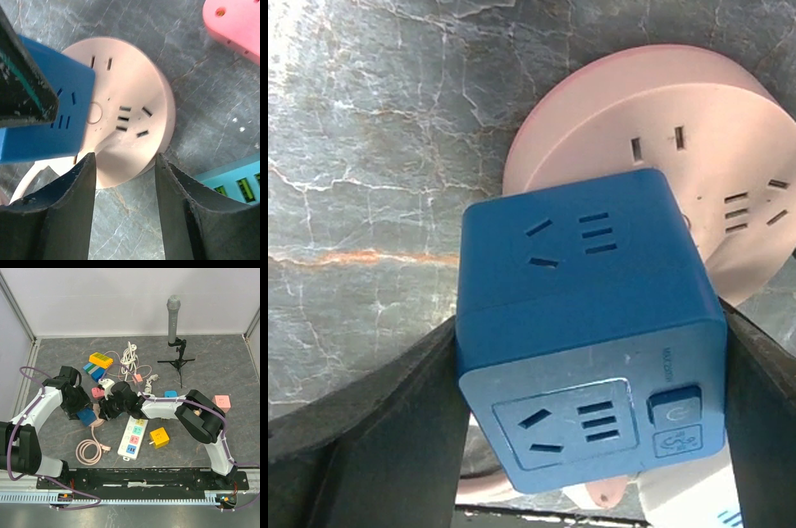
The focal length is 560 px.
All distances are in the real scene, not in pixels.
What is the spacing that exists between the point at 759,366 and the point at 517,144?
0.327ft

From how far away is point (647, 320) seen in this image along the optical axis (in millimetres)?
116

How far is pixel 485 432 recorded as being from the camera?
132 mm

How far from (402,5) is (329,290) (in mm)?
107

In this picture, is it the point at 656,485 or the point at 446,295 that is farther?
the point at 656,485

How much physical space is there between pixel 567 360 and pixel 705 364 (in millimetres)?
32

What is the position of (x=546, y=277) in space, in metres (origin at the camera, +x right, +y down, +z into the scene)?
(0.004, 0.003, 0.129)

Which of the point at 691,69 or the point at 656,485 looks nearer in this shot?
the point at 691,69

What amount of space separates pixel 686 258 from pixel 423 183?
99mm

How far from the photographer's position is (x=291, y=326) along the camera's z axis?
0.223 meters

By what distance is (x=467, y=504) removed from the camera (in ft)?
1.057

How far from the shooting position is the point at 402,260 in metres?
0.209

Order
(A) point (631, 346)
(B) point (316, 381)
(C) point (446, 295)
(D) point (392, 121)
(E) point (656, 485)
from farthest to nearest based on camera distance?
(E) point (656, 485)
(B) point (316, 381)
(C) point (446, 295)
(D) point (392, 121)
(A) point (631, 346)

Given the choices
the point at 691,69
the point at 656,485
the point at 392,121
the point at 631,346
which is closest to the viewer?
the point at 631,346

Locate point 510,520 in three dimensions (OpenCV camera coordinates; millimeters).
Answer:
(-12, 157, 343)

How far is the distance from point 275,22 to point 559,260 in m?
0.100

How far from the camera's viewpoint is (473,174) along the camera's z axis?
18.9cm

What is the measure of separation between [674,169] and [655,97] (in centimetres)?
2.4

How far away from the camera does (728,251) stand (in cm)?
18.1

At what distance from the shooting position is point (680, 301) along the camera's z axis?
11.7 centimetres

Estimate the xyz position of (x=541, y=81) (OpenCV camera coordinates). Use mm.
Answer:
(3, -56, 169)

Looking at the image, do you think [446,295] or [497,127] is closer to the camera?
[497,127]

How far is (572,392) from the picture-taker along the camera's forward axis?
0.125 metres
